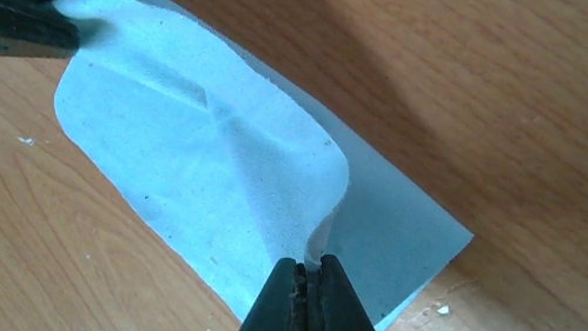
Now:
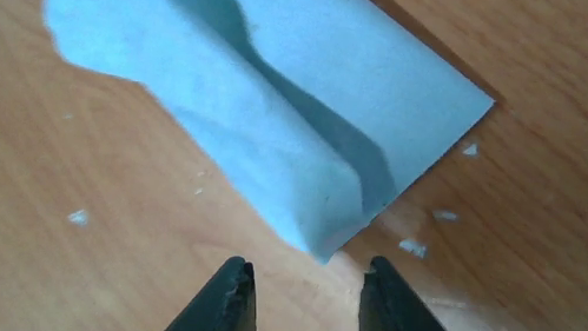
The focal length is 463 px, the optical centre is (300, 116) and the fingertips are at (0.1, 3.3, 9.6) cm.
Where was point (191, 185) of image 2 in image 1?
[201, 326]
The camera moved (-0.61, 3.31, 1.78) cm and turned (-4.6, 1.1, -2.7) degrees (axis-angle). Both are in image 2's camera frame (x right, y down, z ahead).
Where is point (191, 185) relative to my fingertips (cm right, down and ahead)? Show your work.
Match in image 1: (201, 326)
Lens distortion: small
With the camera's turn undone = (201, 326) rotated by (4.6, -1.1, 2.7) degrees = (186, 279)
Disparity in y = 279 − 185 = 94 px
Pixels from centre = 279 − 116 = 163 px
Depth = (focal length × move down − pixels from centre × move ahead) / disparity = (463 × 3.31 − 163 × 1.78) / 94 = (1532.53 − 290.14) / 94 = 1242.39 / 94 = 13.2 cm
Right of the camera = (x − centre x) × depth / focal length = (191 − 300) × 13.2 / 463 = -3.1 cm
Down from the camera = (y − centre y) × depth / focal length = (185 − 116) × 13.2 / 463 = 2.0 cm
Offset = (right, down, depth) − fingertips = (-3.1, 2.0, 13.2) − (0.1, 3.3, 9.6) = (-3.2, -1.3, 3.6) cm
Would closing now pinch that exact spot? no
